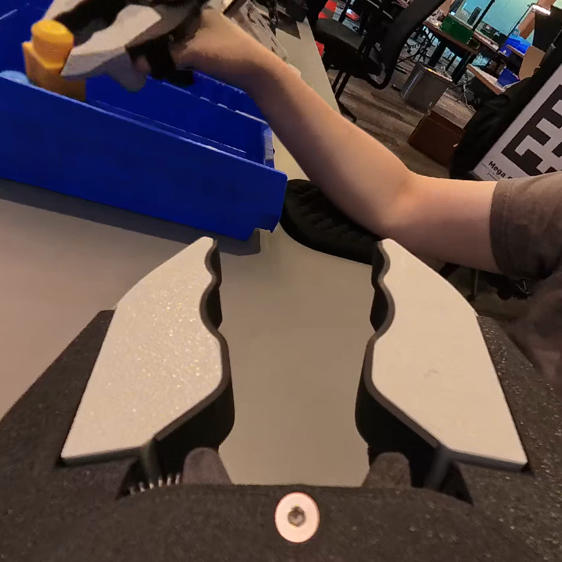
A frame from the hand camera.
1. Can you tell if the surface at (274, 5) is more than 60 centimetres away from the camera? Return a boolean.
True
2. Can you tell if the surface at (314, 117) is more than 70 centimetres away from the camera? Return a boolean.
False
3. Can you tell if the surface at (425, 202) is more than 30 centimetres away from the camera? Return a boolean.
True
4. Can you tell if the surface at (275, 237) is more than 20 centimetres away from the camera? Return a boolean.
True
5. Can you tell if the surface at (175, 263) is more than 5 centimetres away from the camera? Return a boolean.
True
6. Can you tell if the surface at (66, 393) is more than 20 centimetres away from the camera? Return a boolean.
False
